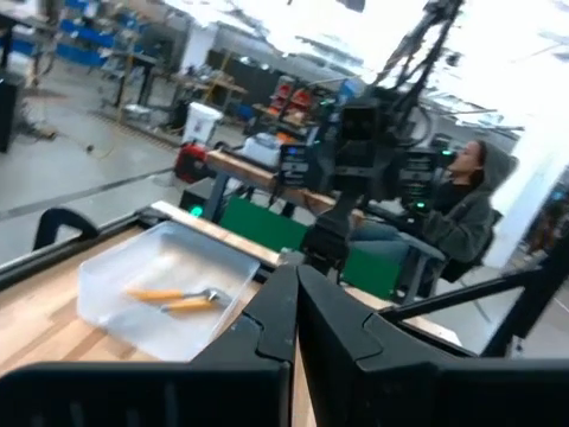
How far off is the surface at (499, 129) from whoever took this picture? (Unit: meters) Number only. 4.85
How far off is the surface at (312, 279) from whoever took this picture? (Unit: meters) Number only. 0.09
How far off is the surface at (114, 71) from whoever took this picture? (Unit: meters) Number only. 5.39
